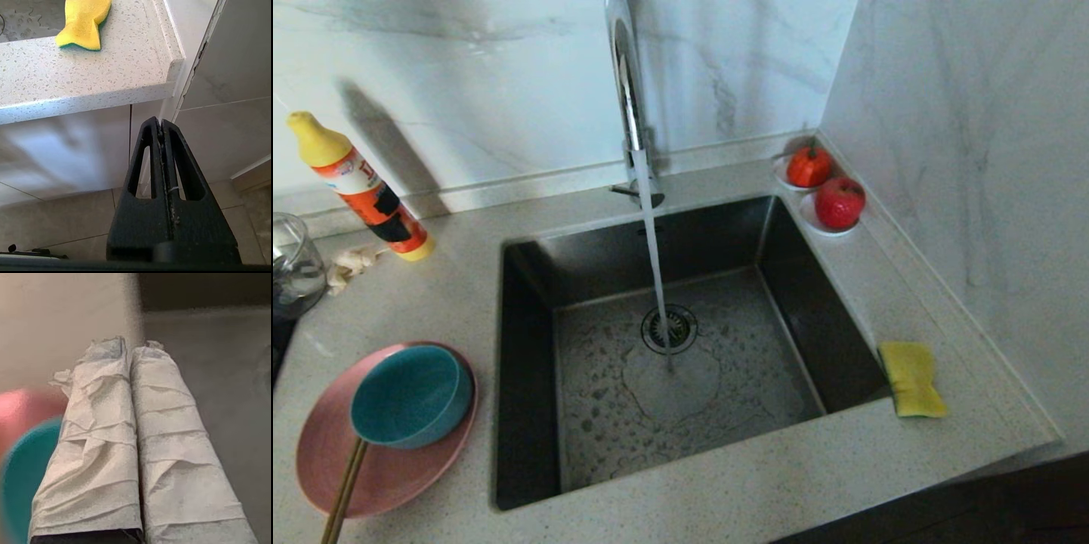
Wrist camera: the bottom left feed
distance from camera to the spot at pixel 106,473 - 0.090 m.
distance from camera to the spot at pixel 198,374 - 0.682 m.
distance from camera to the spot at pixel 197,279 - 0.612 m.
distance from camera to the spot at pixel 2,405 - 0.376 m.
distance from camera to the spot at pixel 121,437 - 0.096 m.
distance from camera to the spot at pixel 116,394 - 0.105 m.
